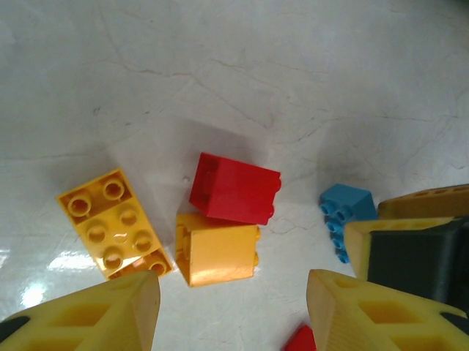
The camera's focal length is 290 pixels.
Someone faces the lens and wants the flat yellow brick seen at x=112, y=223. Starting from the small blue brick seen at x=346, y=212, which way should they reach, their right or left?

Right

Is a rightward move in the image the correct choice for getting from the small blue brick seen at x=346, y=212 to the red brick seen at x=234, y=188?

No

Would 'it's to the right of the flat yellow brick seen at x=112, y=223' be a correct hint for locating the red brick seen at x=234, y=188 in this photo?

Yes

